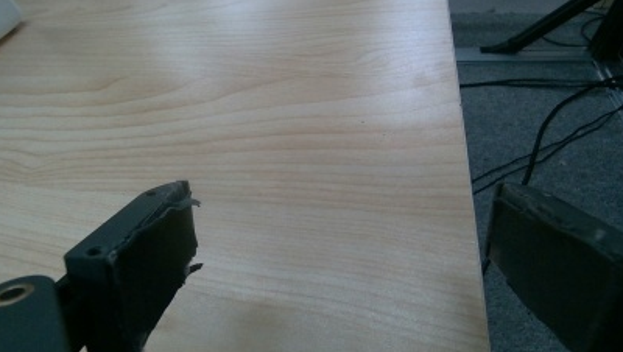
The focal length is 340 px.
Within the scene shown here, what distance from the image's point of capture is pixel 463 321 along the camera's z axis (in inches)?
4.01

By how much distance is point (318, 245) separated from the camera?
12.4 cm

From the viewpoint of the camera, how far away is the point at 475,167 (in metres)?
0.914

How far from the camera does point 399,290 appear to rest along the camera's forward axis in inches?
4.33

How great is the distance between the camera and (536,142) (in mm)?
937

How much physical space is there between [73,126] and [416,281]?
0.193 metres

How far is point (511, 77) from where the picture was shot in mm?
1119

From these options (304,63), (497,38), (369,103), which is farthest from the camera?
(497,38)

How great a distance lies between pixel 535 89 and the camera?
1.068m

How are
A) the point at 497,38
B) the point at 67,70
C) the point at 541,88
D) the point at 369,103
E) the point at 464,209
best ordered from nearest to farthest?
the point at 464,209 → the point at 369,103 → the point at 67,70 → the point at 541,88 → the point at 497,38

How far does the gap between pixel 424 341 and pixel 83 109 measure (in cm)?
21.1

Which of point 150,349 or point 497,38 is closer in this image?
point 150,349

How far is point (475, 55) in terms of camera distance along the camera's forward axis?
1.213 m

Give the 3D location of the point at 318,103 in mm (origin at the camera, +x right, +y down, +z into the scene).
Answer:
(4, -37, 173)

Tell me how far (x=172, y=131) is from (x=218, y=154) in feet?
0.113

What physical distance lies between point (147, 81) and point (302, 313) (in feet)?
0.559

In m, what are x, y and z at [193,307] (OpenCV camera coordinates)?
(-0.040, 0.045, 0.115)

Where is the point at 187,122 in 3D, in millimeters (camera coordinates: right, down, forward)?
(-65, -28, 177)

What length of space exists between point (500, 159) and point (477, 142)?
0.081 metres

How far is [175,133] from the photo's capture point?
0.567 ft

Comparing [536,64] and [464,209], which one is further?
[536,64]

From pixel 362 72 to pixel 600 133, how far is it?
1.076m

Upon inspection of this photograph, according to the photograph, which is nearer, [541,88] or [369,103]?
[369,103]
